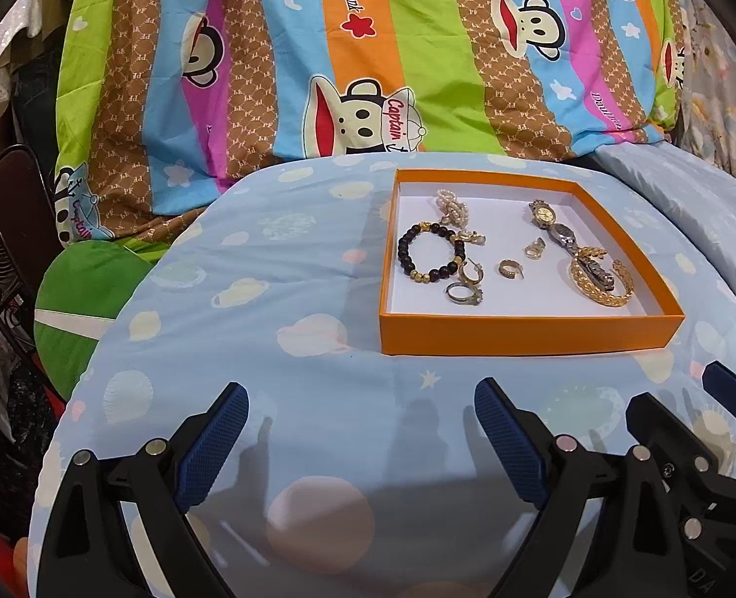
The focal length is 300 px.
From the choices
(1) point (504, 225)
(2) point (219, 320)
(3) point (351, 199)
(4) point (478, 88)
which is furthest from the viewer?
(4) point (478, 88)

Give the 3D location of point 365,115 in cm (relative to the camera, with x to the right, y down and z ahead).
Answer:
(-0.3, -31.3, 45.0)

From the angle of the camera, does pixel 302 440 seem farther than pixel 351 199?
No

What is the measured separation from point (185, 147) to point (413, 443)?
0.607 meters

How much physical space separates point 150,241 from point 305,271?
424 millimetres

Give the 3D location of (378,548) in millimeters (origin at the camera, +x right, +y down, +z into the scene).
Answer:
(5, 102, 92)

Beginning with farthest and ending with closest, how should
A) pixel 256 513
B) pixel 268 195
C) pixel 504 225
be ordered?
pixel 268 195 > pixel 504 225 > pixel 256 513

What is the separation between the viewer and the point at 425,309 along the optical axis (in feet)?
0.614

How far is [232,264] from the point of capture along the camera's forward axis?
244mm

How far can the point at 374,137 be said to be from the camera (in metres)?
0.459

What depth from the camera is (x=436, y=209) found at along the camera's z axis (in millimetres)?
279

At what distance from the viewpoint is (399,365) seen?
0.523 feet

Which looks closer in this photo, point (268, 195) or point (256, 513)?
point (256, 513)

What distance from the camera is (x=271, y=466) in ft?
0.399

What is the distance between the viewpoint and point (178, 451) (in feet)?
0.211

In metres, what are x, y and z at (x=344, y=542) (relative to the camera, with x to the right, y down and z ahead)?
(-0.009, 0.101, 0.095)

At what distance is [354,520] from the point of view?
0.102m

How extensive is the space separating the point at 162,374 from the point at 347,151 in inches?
17.47

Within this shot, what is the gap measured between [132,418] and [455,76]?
63.9cm

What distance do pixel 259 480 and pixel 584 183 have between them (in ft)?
1.632

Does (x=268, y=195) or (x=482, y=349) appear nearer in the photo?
(x=482, y=349)

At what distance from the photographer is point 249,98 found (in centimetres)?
47.6

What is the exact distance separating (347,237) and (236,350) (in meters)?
0.134
